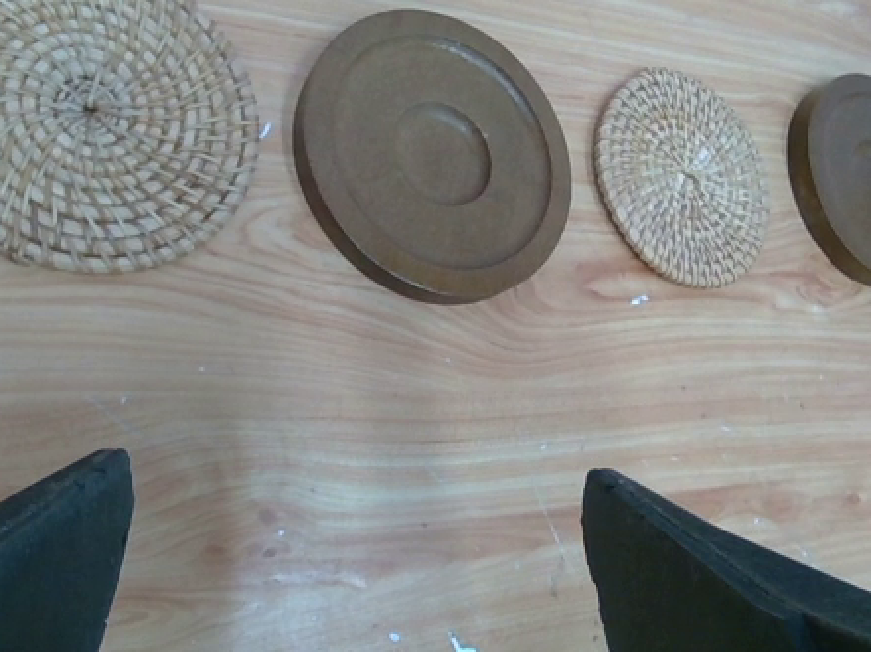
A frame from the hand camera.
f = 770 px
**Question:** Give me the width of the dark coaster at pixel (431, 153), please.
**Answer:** 10.7 cm

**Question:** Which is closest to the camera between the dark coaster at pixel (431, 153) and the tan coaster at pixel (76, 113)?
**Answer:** The tan coaster

